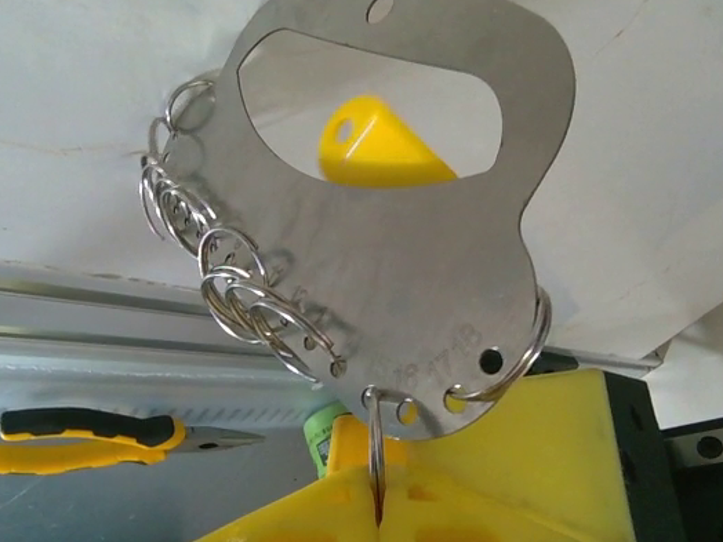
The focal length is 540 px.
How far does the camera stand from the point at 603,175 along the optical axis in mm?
300

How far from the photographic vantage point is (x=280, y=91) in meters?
0.19

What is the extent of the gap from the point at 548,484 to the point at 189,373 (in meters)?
0.25

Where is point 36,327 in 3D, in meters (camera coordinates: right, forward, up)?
(-0.140, 0.234, -0.025)

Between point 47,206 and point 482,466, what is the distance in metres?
0.17

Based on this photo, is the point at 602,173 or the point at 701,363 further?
the point at 701,363

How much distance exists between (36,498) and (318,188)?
345mm

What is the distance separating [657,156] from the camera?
306 millimetres

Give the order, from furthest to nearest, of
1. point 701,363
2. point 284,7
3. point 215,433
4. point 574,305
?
point 701,363 > point 574,305 > point 215,433 > point 284,7

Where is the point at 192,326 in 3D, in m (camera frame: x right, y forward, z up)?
(-0.085, 0.272, -0.028)

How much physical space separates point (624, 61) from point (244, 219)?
19.6 centimetres

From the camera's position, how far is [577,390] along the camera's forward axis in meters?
0.10

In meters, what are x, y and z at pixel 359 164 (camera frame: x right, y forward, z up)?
(0.000, 0.115, 0.022)

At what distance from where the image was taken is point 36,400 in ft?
0.89

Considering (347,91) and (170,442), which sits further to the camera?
(170,442)

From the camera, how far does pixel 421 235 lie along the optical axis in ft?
0.33

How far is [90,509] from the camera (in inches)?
15.15

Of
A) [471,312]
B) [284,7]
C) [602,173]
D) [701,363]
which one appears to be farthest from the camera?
[701,363]

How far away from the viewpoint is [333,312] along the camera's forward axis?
11.0 cm

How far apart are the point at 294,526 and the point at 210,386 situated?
265mm

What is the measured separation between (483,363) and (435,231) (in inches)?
1.02

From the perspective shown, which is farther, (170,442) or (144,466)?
(144,466)

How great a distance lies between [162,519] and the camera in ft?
1.47
